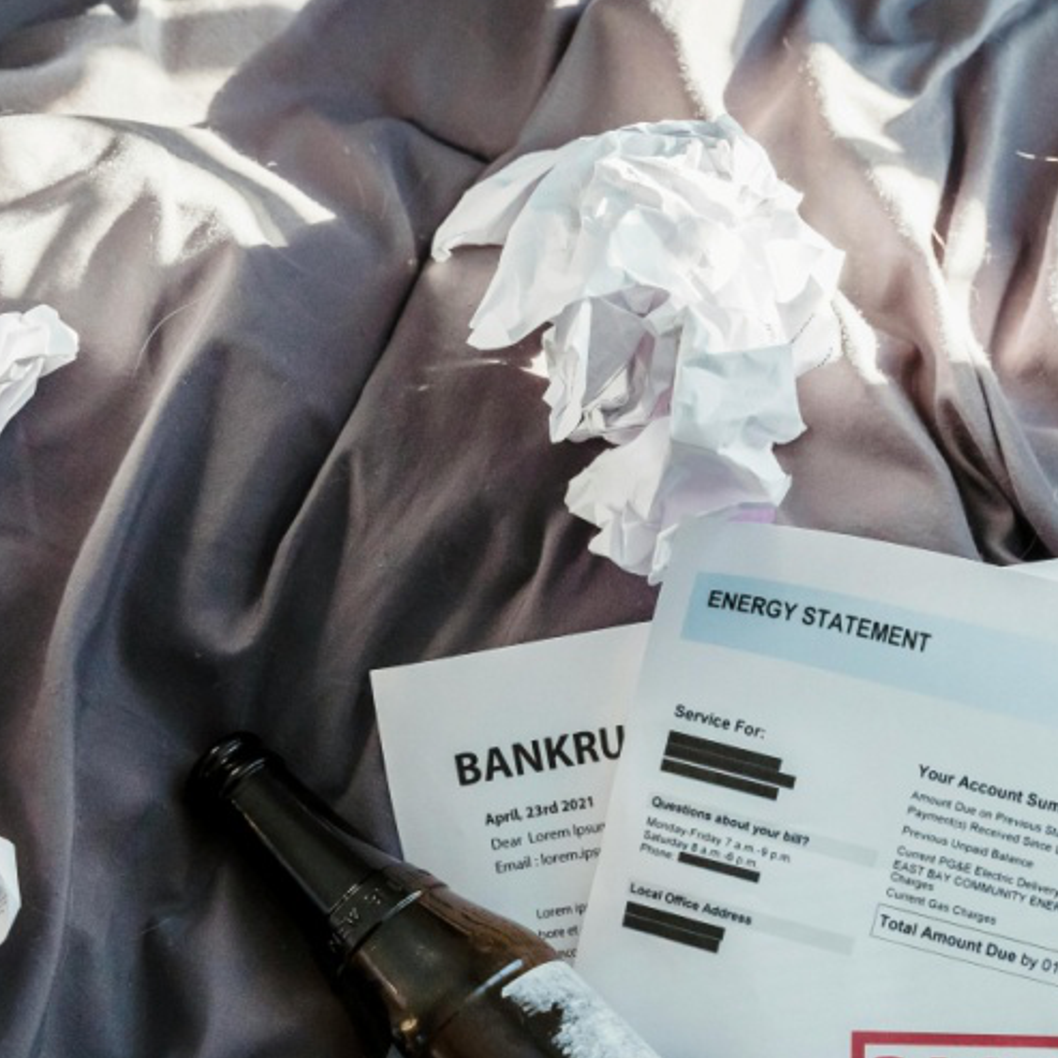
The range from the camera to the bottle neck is 72.0cm.
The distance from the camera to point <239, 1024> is 72.8cm.
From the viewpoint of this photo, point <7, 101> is 78.8cm away.
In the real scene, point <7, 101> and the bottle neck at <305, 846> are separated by 25.9cm, point to point.
